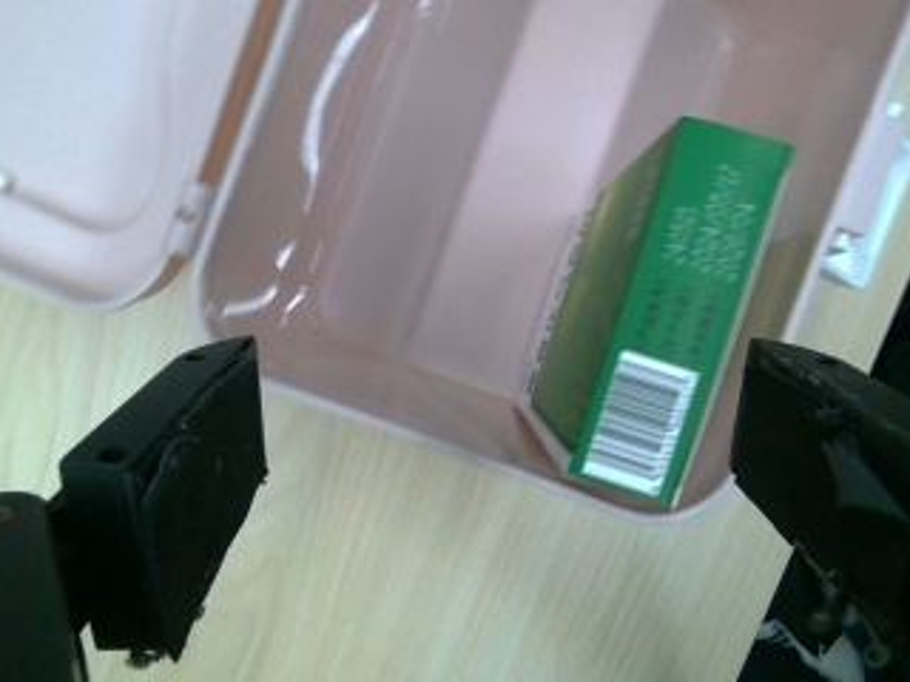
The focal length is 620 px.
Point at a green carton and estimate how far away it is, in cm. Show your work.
Pixel: (652, 322)
Edge pixels: (587, 480), (716, 122)
Apparent size = √((716 - 587)² + (480 - 122)²) = 381 px
Physical size ≈ 9.2 cm
Distance = focal length · physical size / apparent size = 620 · 9.2 / 381 = 15.0 cm
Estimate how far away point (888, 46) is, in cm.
28.1
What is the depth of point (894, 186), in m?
0.175
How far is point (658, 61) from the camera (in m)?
0.285
